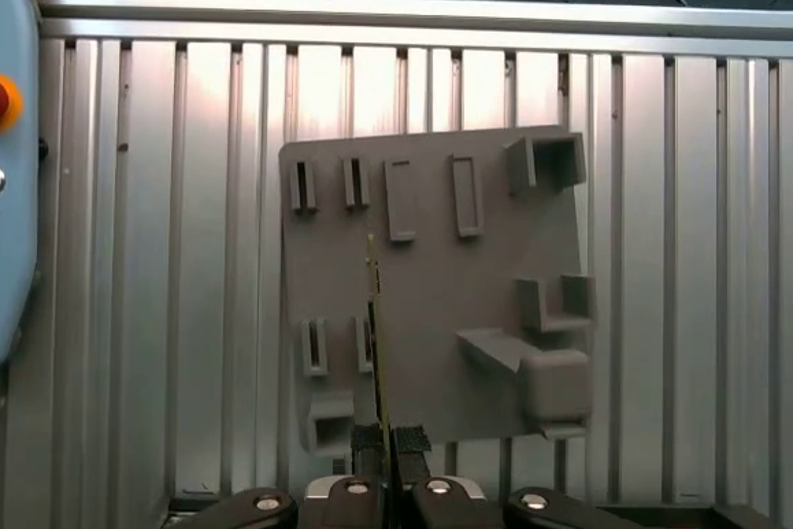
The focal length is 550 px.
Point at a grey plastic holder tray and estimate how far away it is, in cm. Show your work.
Location: (469, 214)
Endpoints: (427, 135), (447, 440)
Size in pixels = √((447 - 427)² + (440 - 135)²) = 306 px
Real size ≈ 21.4 cm
Distance = focal length · real size / size in pixels = 550 · 21.4 / 306 = 38.5 cm
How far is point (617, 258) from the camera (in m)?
0.393
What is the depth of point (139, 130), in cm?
38.6
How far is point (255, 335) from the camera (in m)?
0.383
